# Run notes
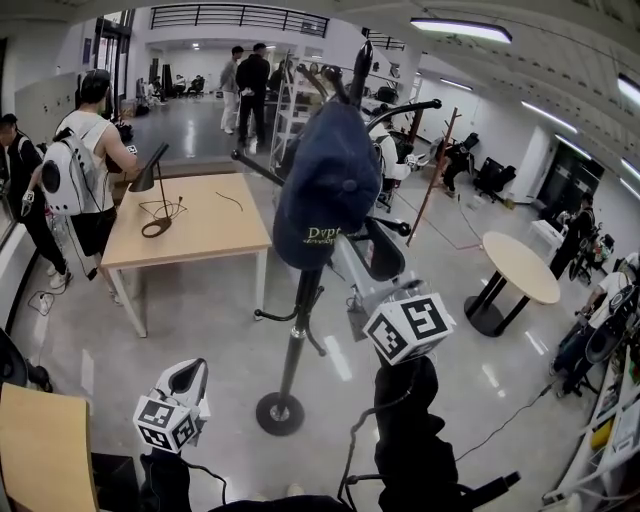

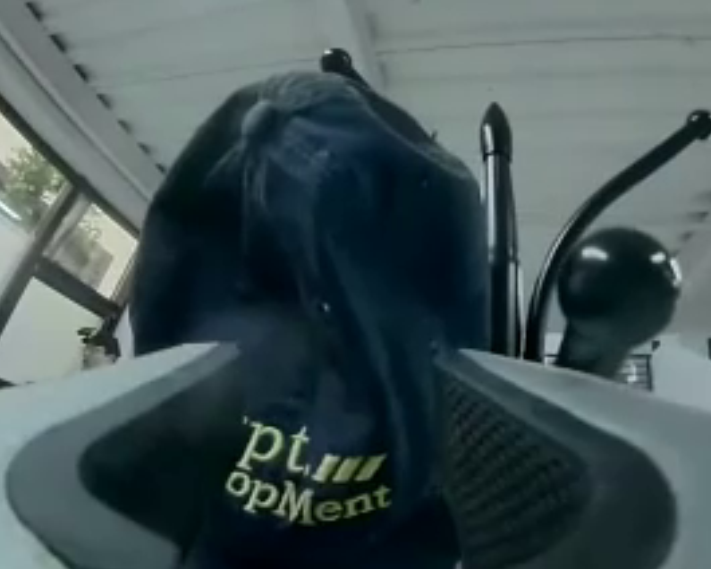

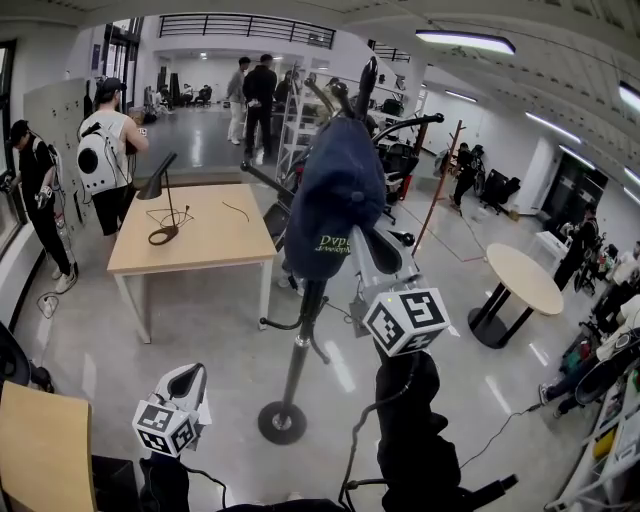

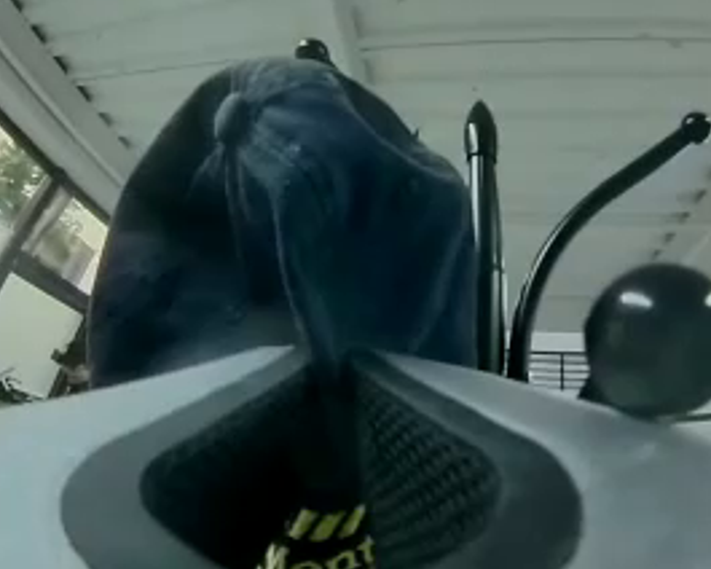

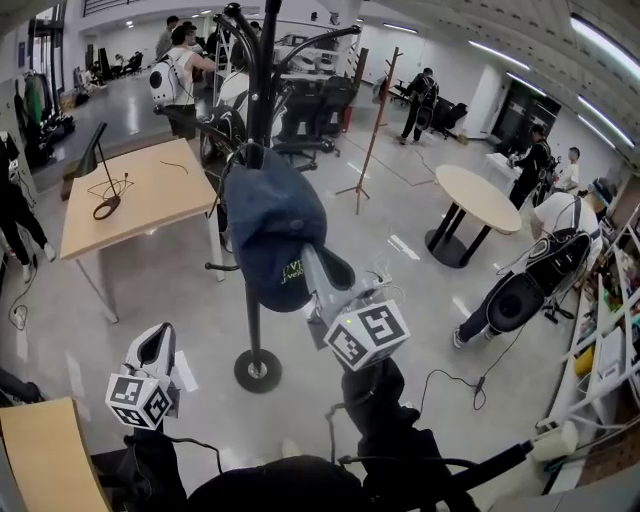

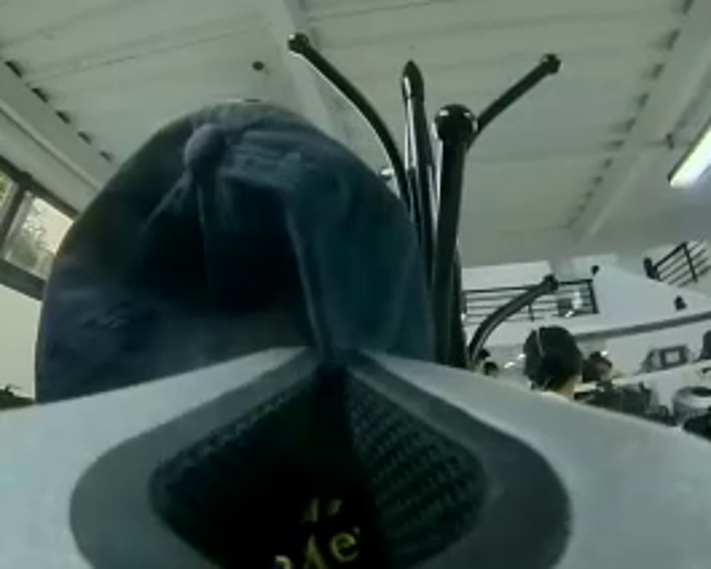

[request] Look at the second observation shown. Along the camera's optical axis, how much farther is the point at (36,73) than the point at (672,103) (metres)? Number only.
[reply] 0.36
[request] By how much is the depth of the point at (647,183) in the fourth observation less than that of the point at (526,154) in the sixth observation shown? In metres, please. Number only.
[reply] 0.56
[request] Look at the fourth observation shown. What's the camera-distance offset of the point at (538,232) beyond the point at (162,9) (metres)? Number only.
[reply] 1.08
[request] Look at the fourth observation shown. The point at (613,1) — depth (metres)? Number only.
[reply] 1.04
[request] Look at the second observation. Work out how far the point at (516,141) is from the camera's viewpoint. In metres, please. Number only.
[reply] 1.80
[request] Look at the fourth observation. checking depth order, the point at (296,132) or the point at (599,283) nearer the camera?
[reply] point at (296,132)
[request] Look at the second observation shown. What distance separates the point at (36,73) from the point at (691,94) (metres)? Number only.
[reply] 3.37
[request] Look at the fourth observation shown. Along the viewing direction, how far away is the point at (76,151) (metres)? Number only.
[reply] 2.30
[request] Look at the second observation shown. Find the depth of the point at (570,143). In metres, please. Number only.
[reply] 1.74
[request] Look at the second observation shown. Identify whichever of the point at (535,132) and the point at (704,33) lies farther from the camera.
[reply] point at (535,132)
